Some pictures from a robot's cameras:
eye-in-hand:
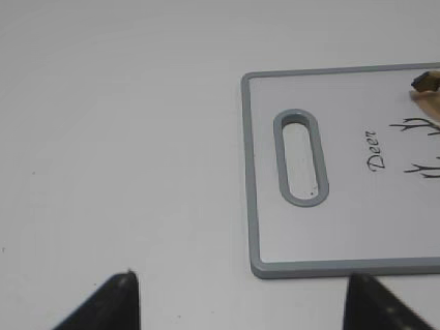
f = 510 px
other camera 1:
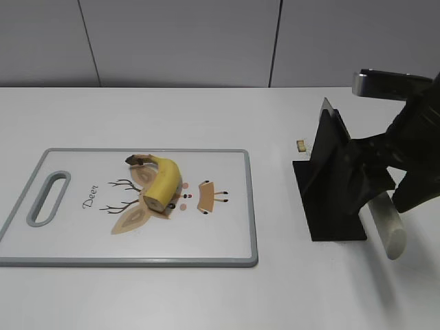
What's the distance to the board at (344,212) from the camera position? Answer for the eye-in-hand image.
about 0.396 meters
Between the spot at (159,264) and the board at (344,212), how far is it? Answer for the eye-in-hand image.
about 0.149 meters
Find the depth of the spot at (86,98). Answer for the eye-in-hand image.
about 0.515 meters
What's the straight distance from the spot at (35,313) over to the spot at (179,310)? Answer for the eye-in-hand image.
about 0.102 meters
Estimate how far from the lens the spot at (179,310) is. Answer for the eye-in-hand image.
about 0.358 meters
